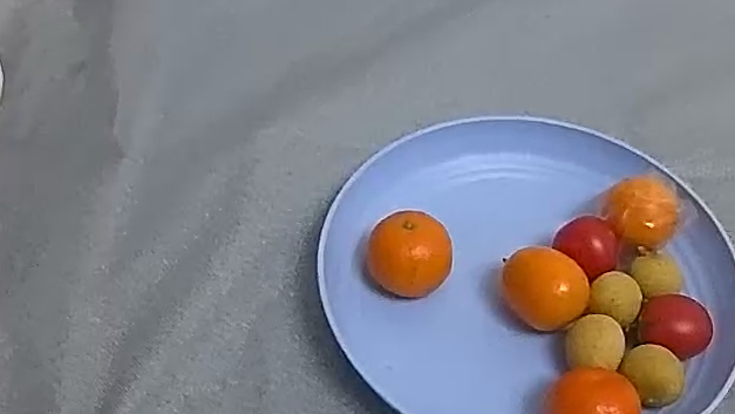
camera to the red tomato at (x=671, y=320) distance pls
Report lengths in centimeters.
35.5 cm
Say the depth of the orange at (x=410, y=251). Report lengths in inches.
14.8 in
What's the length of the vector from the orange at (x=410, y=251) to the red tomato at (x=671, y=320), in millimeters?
119 mm
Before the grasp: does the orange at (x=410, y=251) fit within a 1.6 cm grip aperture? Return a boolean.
false
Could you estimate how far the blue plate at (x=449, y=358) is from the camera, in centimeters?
36.9 cm
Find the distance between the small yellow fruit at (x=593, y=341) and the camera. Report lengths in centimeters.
34.9 cm
